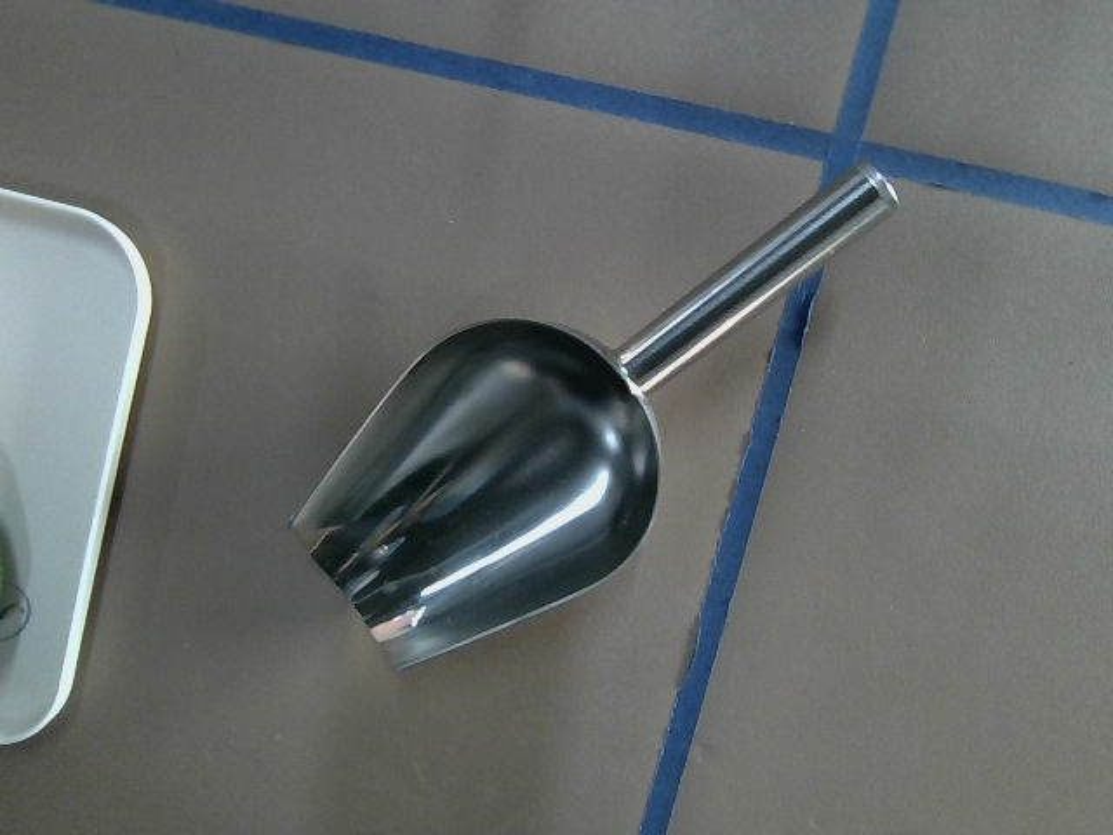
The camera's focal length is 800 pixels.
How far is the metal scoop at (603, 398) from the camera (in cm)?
28.2
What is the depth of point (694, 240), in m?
0.297
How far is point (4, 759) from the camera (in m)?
0.346
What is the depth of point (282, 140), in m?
0.314
